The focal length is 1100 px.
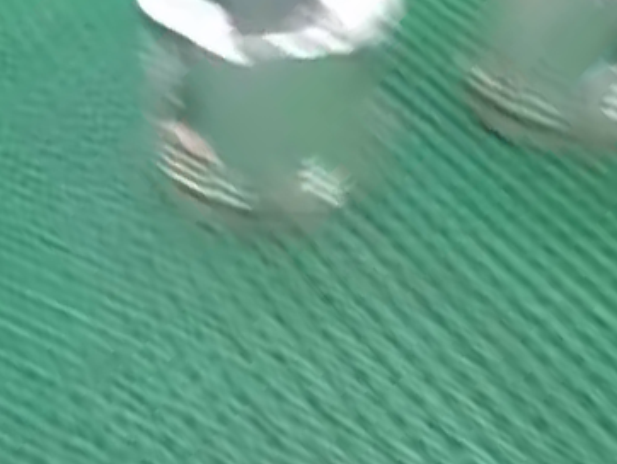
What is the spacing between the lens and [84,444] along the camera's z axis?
365mm

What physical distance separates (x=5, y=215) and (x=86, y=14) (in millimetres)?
148

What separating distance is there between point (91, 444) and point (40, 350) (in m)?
0.05

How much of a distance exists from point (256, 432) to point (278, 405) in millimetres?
14

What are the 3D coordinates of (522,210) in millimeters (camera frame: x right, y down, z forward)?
(89, -9, 464)

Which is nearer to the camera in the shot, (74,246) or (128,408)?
(128,408)

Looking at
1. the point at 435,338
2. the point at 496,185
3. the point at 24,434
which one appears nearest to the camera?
the point at 24,434

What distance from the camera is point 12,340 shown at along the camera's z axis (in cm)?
39.8

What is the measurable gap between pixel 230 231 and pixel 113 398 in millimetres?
95

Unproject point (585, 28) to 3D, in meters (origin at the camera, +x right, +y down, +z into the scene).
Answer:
(0.121, -0.089, 0.496)

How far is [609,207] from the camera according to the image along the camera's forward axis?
46.9 centimetres

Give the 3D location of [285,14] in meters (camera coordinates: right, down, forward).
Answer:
(-0.009, -0.086, 0.443)

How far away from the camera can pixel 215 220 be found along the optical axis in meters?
0.45

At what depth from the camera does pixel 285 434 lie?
371 mm

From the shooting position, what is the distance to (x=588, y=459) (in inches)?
14.37

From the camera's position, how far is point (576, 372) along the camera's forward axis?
0.40 m

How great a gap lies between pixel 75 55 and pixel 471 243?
8.66 inches

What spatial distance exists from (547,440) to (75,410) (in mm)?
162

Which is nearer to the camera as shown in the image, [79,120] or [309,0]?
[309,0]

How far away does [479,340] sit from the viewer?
408 mm

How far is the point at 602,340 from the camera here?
16.14 inches

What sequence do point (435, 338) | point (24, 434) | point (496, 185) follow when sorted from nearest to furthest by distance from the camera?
point (24, 434) < point (435, 338) < point (496, 185)

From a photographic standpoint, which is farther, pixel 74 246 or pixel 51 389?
pixel 74 246
